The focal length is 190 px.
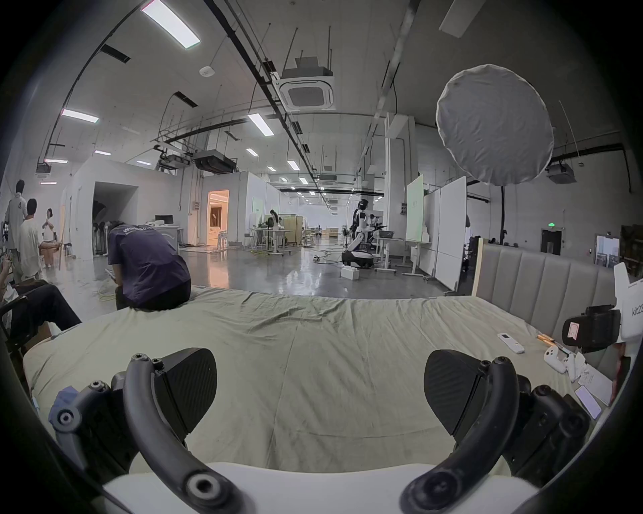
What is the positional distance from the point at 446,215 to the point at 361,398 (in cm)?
335.6

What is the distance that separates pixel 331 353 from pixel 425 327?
42.1 cm

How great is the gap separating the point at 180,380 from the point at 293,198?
300.54 inches

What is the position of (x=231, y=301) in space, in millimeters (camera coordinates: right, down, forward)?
(-444, 214, 857)

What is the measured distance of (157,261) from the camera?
683 mm

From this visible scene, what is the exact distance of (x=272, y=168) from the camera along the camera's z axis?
285.20 inches

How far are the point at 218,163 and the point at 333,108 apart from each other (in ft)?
15.780

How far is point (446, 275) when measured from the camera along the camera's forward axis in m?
2.756

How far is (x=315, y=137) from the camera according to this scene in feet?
20.883

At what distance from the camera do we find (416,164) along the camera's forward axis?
17.432 feet

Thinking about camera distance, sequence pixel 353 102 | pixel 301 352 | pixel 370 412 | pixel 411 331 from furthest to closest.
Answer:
pixel 353 102 → pixel 411 331 → pixel 301 352 → pixel 370 412

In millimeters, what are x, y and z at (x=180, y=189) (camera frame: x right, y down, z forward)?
(-5460, -2630, 5746)

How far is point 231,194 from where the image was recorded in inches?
256.86

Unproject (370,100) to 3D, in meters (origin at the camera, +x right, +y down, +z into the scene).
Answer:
(1.421, -4.630, 4.236)

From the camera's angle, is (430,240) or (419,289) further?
(430,240)

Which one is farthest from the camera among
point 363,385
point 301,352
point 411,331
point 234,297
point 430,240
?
point 430,240

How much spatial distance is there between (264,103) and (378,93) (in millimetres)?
3107

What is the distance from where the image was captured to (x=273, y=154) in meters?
6.786

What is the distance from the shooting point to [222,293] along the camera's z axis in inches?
37.33

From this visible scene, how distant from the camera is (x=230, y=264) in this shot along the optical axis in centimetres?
420.9

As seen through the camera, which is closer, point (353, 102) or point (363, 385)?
point (363, 385)

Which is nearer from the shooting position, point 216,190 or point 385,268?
point 385,268

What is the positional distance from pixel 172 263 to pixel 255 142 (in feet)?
23.811
